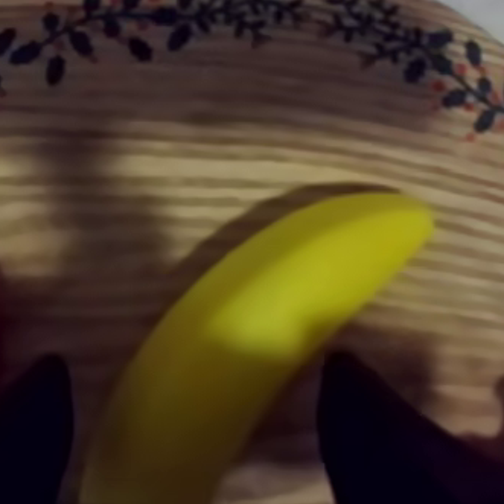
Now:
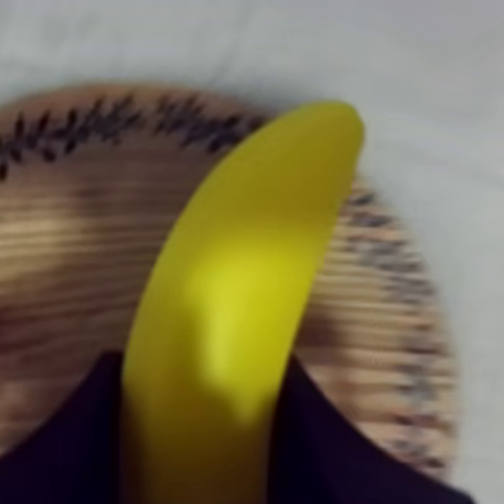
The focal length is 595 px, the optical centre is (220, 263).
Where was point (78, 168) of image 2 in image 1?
[187, 76]
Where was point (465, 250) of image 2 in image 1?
out of view
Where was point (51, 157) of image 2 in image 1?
[143, 53]
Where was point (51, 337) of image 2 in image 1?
[116, 352]
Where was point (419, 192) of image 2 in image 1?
out of view
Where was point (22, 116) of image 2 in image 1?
out of view
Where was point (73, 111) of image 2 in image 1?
out of view
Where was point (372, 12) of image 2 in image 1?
out of view
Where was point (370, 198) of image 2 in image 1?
out of view
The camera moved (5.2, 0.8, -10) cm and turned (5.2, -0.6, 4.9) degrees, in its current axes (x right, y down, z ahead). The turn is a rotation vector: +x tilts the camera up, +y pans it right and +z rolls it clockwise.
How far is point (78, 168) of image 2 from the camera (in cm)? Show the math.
In image 1: (187, 76)
Lens distortion: too large to triangulate
Depth by eye ≈ 25.0 cm
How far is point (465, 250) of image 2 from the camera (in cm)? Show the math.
In image 1: out of view, so can't triangulate
Depth by eye ≈ 26.6 cm
